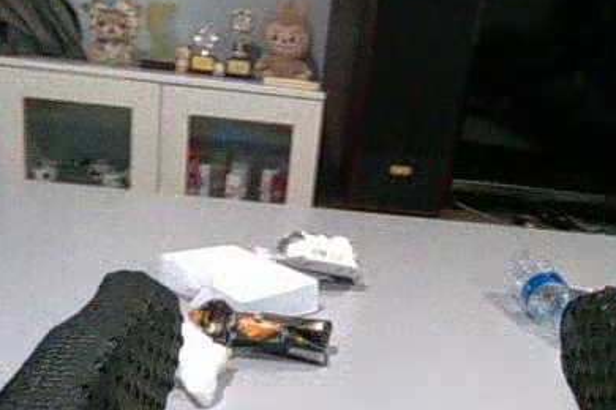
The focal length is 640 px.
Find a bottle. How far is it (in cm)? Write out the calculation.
Location: (539, 287)
Edge pixels: (520, 304), (554, 270)
Span in the image = √((554 − 520)² + (304 − 270)²) = 48 px
True span ≈ 5.3 cm
Depth = focal length × true span ÷ span in the image = 640 × 5.3 ÷ 48 = 70.7 cm
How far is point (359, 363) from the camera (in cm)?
56.2
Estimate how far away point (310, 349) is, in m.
0.543
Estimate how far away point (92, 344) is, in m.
0.075
